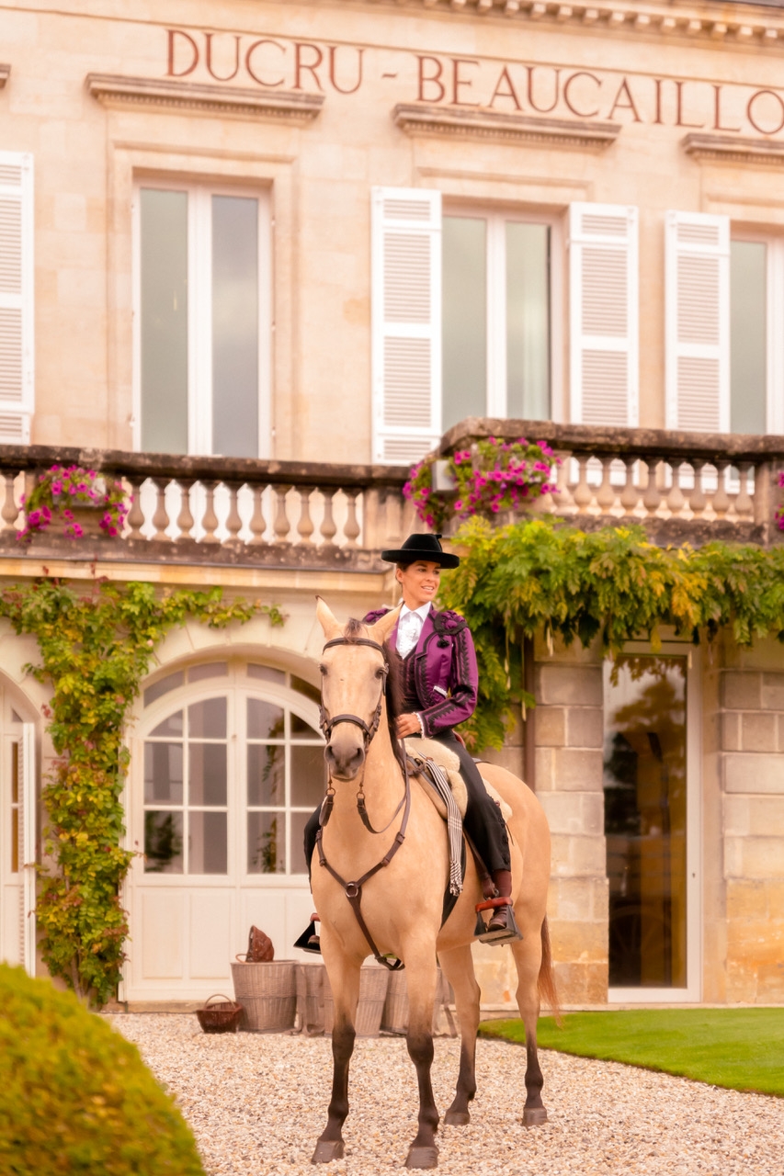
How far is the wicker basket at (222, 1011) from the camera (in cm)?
1065.6
